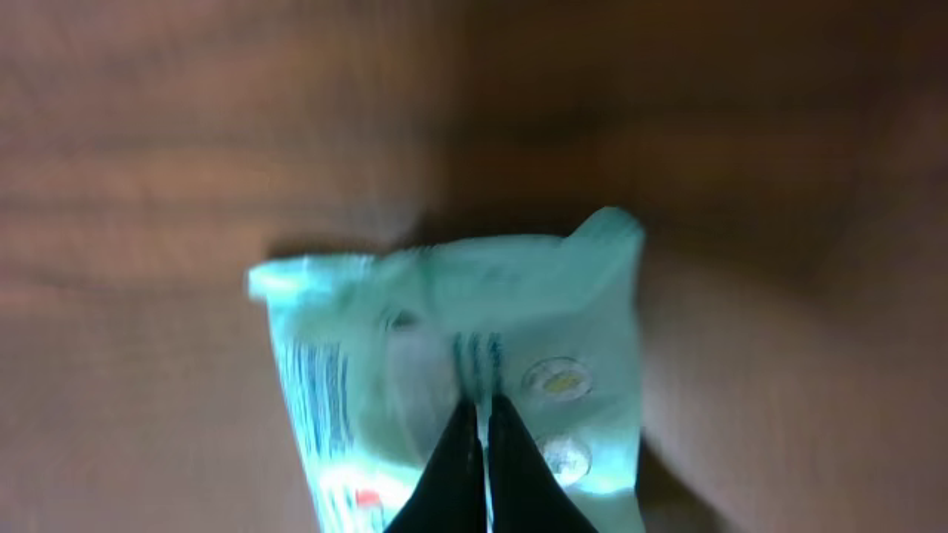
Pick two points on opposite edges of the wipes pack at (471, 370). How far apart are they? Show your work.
Physical size ≈ 8.3 cm
Endpoints: (279, 370), (637, 370)
Apparent size = 637 - 279 = 358 px
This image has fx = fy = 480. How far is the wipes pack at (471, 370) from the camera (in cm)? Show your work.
Distance = focal length · physical size / apparent size = 480 · 8.3 / 358 = 11.1 cm
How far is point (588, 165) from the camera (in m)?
0.101
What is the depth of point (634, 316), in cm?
10.7
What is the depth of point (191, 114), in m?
0.110
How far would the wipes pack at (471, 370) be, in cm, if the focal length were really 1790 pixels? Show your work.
Distance = focal length · physical size / apparent size = 1790 · 8.3 / 358 = 41.5 cm
